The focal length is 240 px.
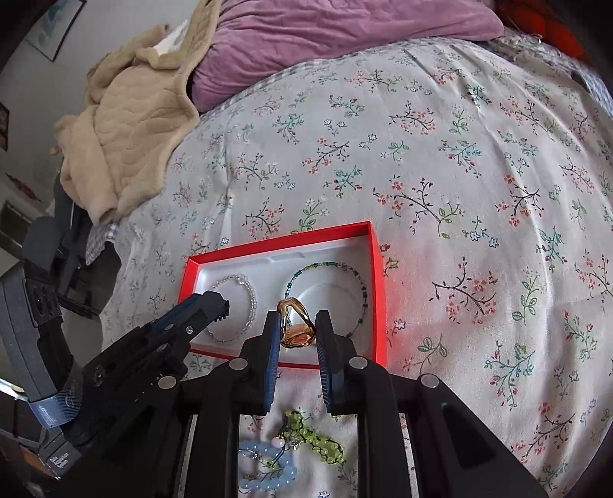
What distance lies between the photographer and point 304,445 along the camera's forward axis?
153 mm

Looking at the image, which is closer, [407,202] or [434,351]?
[434,351]

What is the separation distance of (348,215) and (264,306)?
4.53 inches

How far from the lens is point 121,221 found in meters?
0.61

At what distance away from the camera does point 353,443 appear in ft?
0.45

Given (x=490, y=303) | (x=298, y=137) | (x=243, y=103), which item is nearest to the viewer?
(x=490, y=303)

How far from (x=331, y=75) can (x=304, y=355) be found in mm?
378

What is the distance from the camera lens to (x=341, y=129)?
0.26m

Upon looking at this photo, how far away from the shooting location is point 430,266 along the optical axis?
0.17 metres

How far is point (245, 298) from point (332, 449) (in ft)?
0.49

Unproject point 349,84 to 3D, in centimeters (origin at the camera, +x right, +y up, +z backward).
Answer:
(7.0, 24.2, -25.8)

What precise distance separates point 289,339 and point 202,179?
0.33 metres

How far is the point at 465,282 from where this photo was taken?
149mm

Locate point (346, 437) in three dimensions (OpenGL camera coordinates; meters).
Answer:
(0.036, -0.138, -0.141)

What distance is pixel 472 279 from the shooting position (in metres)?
0.15

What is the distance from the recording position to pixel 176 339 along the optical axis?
0.393ft

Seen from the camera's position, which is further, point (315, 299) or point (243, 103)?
point (243, 103)
